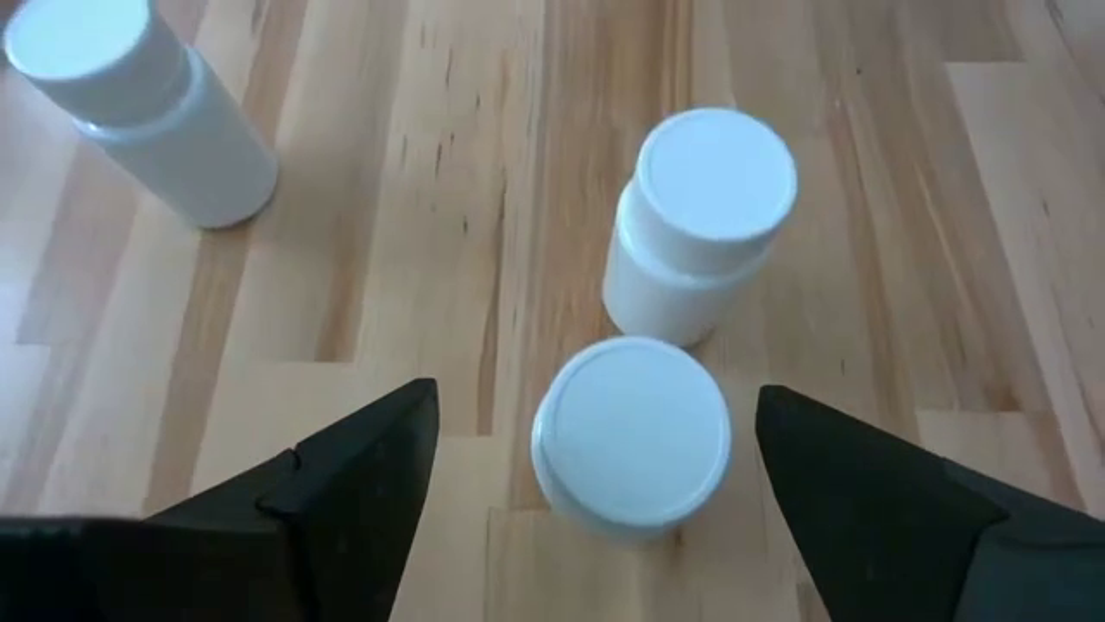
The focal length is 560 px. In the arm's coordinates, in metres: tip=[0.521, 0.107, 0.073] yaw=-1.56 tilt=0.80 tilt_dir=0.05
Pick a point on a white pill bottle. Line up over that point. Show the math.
White pill bottle: pixel (631, 431)
Going straight down, the gripper lands at: (608, 413)
Error right in the picture ≈ 0.004 m
Error up in the picture ≈ -0.004 m
Picture right, in the arm's axes = (cos(yaw), sin(yaw)) = (cos(-1.56), sin(-1.56)) = (0.011, -1.000)
Picture up, in the arm's axes = (-sin(yaw), cos(yaw)) = (1.000, 0.011)
Move = error right × picture right + error up × picture up = 0.004 × (0.011, -1.000) + (-0.004) × (1.000, 0.011) = (-0.004, -0.004) m
Goal = tip + move = (0.521, 0.107) + (-0.004, -0.004) = (0.517, 0.103) m
Length of the move = √((-0.004)² + (-0.004)²) = 0.006 m
Lined up before the move (within 0.02 m)? 0.006 < 0.02, so yes
